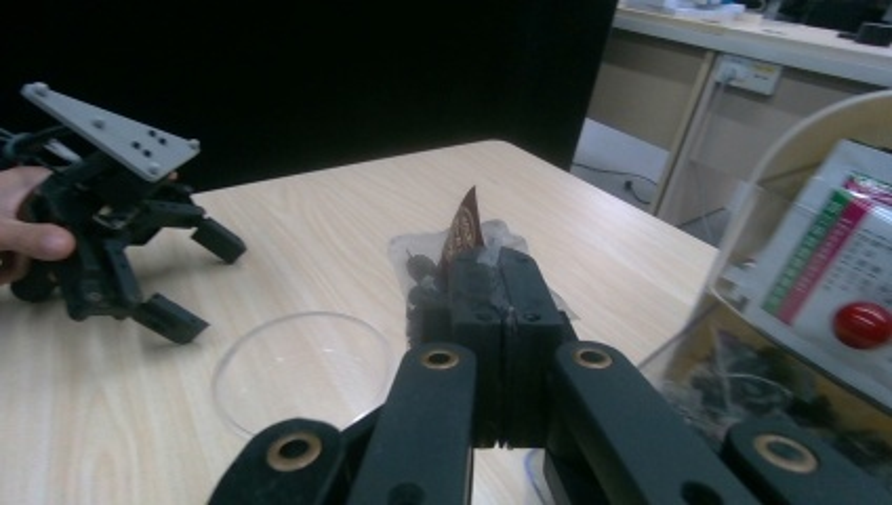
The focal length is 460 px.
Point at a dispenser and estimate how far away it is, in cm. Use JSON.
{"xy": [832, 274], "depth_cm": 17.3}
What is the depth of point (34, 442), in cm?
24.4
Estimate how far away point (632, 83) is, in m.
1.60
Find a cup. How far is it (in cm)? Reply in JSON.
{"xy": [299, 373], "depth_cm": 29.4}
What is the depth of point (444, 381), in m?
0.07
